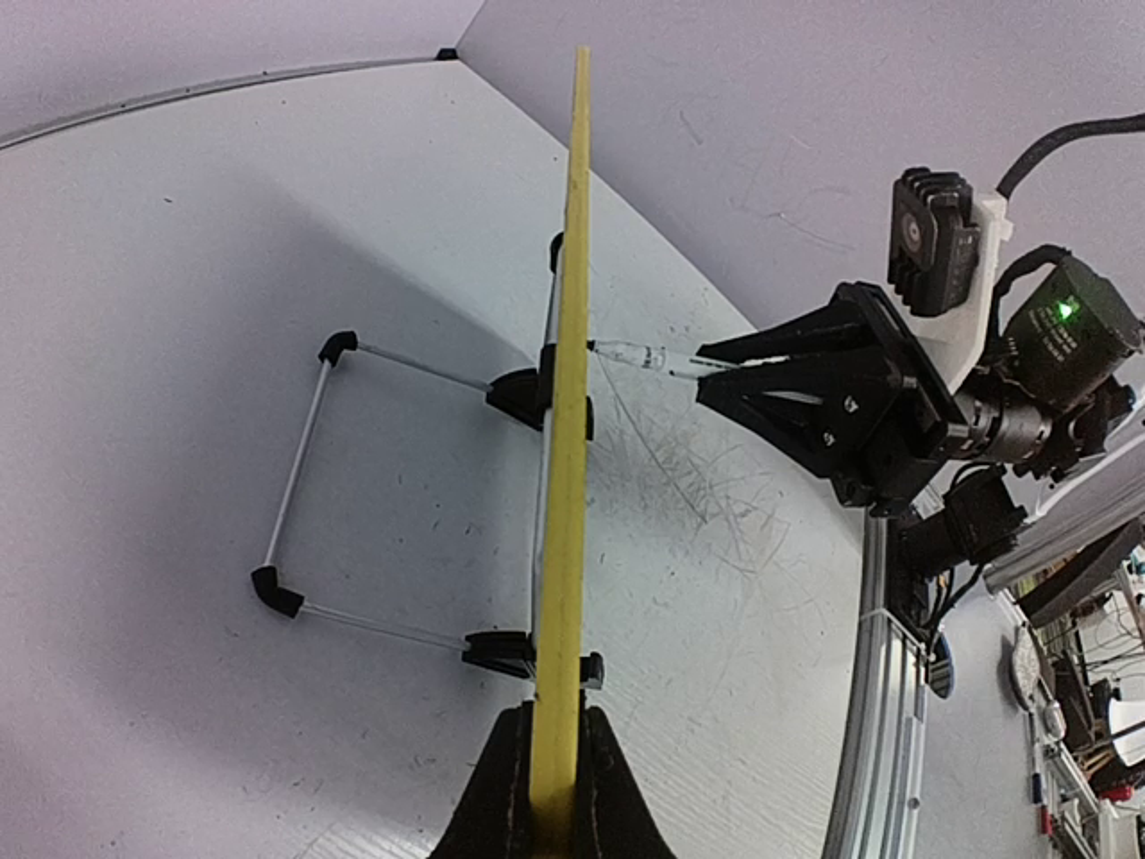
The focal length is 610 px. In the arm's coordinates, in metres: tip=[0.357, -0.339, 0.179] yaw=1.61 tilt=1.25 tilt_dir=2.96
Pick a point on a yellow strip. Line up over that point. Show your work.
Yellow strip: pixel (562, 568)
Where the gripper would land: (322, 791)
Error right in the picture ≈ -0.013 m (as if seen from straight overhead; perspective puts the point's pixel right of the landing spot)
Error up in the picture ≈ 0.018 m
Picture right, in the arm's axes = (cos(yaw), sin(yaw)) = (cos(1.61), sin(1.61)) = (-0.039, 0.999)
Picture up, in the arm's axes = (-sin(yaw), cos(yaw)) = (-0.999, -0.039)
Move = error right × picture right + error up × picture up = -0.013 × (-0.039, 0.999) + 0.018 × (-0.999, -0.039) = (-0.017, -0.014) m
Goal = tip + move = (0.357, -0.339) + (-0.017, -0.014) = (0.340, -0.353) m
Length of the move = √((-0.017)² + (-0.014)²) = 0.022 m
Lined up before the move (within 0.02 m)? 0.022 ≥ 0.02, so no
